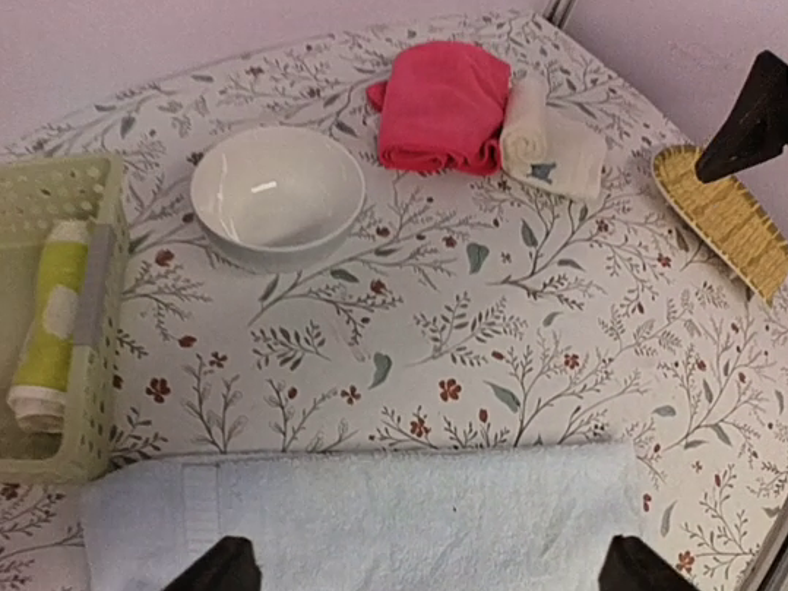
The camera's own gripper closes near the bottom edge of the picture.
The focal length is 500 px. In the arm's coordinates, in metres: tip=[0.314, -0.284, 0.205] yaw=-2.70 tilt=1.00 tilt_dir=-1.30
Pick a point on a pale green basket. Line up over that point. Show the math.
Pale green basket: at (15, 201)
Where the gripper would land: (344, 573)
Offset right in the picture: about -0.271 m
Offset up in the picture: about 0.207 m
Picture right, in the arm's axes = (cos(yaw), sin(yaw)) = (cos(-2.70), sin(-2.70)) = (-0.904, -0.427)
Picture up, in the arm's axes = (-sin(yaw), cos(yaw)) = (0.427, -0.904)
Move = offset right * picture right + offset up * picture up = -0.271 * (-0.904, -0.427) + 0.207 * (0.427, -0.904) = (0.333, -0.071) m
Goal = tip + move = (0.314, -0.284) + (0.333, -0.071) = (0.647, -0.355) m
Distance to move = sqrt(0.333^2 + (-0.071)^2) = 0.340 m
Lined up before moving (within 0.02 m)? 0.340 >= 0.02, so no
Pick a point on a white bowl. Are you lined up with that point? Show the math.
White bowl: at (278, 190)
Where the gripper would land: (344, 573)
Offset right in the picture: about -0.072 m
Offset up in the picture: about 0.260 m
Picture right, in the arm's axes = (cos(yaw), sin(yaw)) = (cos(-2.70), sin(-2.70)) = (-0.904, -0.427)
Picture up, in the arm's axes = (-sin(yaw), cos(yaw)) = (0.427, -0.904)
Move = offset right * picture right + offset up * picture up = -0.072 * (-0.904, -0.427) + 0.260 * (0.427, -0.904) = (0.176, -0.204) m
Goal = tip + move = (0.314, -0.284) + (0.176, -0.204) = (0.490, -0.488) m
Distance to move = sqrt(0.176^2 + (-0.204)^2) = 0.269 m
Lined up (within 0.02 m)? 0.269 >= 0.02, so no
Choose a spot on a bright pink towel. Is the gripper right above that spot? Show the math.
Bright pink towel: at (440, 103)
Where the gripper would land: (344, 573)
Offset right in the picture: about 0.052 m
Offset up in the picture: about 0.385 m
Picture right, in the arm's axes = (cos(yaw), sin(yaw)) = (cos(-2.70), sin(-2.70)) = (-0.904, -0.427)
Picture up, in the arm's axes = (-sin(yaw), cos(yaw)) = (0.427, -0.904)
Move = offset right * picture right + offset up * picture up = 0.052 * (-0.904, -0.427) + 0.385 * (0.427, -0.904) = (0.117, -0.370) m
Goal = tip + move = (0.314, -0.284) + (0.117, -0.370) = (0.431, -0.654) m
Distance to move = sqrt(0.117^2 + (-0.370)^2) = 0.388 m
Lined up (within 0.02 m)? 0.388 >= 0.02, so no
